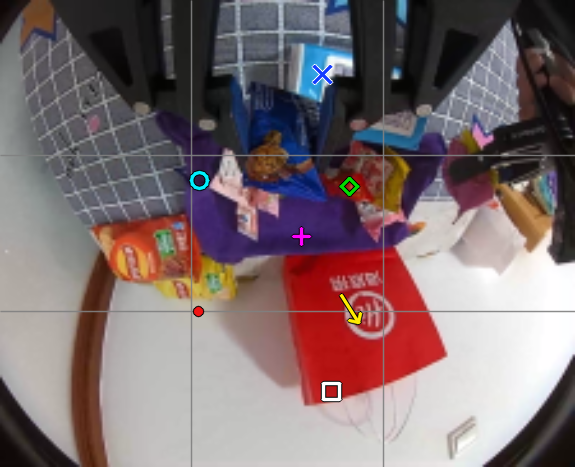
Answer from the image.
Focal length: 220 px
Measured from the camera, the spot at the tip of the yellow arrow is 29.1 cm away.
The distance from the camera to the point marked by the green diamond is 26.4 cm.
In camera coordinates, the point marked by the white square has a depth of 22.0 cm.
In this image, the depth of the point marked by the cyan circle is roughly 24.7 cm.
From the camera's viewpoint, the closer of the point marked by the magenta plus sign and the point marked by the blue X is the point marked by the blue X.
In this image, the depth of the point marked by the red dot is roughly 43.4 cm.
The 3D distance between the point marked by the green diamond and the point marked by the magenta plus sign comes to 13.1 cm.
